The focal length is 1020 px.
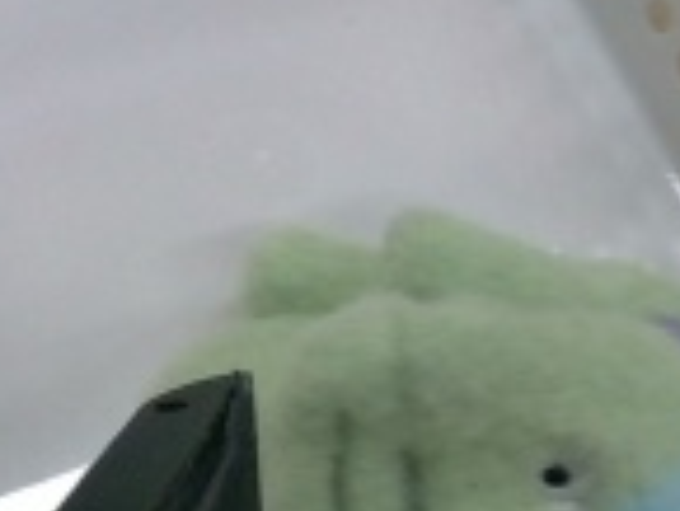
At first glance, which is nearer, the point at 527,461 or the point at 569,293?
the point at 527,461

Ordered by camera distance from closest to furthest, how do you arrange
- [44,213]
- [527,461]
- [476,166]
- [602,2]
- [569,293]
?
[527,461] → [569,293] → [44,213] → [476,166] → [602,2]

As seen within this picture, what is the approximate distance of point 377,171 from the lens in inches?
9.03

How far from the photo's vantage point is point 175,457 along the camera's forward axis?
0.079 meters

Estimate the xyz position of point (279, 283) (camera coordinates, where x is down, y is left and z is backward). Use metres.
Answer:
(0.006, 0.011, -0.192)

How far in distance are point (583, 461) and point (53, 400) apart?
0.099 metres

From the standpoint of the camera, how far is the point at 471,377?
0.480 ft

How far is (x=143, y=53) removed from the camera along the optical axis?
23.0 cm

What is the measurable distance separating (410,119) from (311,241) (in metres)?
0.054

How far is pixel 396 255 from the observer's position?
18.8 centimetres

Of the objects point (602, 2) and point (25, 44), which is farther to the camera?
point (602, 2)

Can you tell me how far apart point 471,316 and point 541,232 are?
0.086 meters

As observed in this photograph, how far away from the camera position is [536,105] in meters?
0.247

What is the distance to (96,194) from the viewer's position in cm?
21.3

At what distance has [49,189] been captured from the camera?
0.212 metres

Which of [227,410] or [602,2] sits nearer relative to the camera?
[227,410]

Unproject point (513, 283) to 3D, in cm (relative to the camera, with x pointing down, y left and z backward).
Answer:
(0.5, -3.2, -18.2)

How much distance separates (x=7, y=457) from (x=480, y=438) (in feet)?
0.291

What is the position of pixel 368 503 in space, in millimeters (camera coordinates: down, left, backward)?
(36, -4, -146)

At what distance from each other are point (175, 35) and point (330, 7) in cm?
3.7

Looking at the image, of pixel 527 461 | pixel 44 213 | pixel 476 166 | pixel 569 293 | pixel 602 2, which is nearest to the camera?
pixel 527 461

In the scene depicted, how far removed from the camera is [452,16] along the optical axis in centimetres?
25.4
